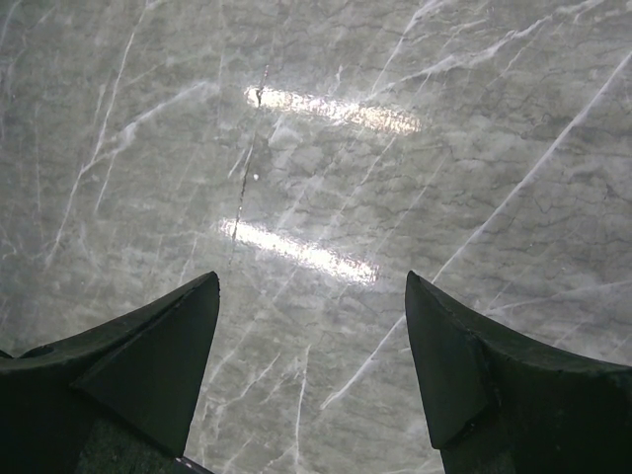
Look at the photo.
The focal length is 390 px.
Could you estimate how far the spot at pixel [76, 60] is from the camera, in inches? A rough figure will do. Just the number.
13
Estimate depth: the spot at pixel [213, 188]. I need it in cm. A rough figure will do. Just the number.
29
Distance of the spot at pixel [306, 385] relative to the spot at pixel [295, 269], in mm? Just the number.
87
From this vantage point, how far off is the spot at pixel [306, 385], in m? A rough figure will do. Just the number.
0.28
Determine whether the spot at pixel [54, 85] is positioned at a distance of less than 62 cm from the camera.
yes
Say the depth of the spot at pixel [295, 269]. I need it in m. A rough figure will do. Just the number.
0.27
